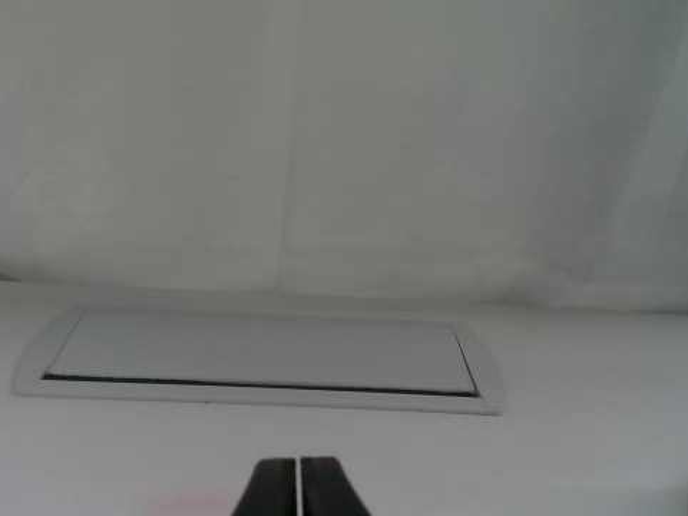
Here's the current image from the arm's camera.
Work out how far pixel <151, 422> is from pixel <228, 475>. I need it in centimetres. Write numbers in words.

Seven centimetres

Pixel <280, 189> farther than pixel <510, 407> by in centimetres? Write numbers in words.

Nine centimetres

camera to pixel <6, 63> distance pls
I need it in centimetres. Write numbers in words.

Forty-eight centimetres

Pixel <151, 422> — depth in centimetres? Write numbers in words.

Forty centimetres

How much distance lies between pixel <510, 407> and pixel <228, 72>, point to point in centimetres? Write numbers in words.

Thirty-one centimetres

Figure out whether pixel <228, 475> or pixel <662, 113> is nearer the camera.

Pixel <228, 475>

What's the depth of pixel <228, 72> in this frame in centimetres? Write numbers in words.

Forty-eight centimetres

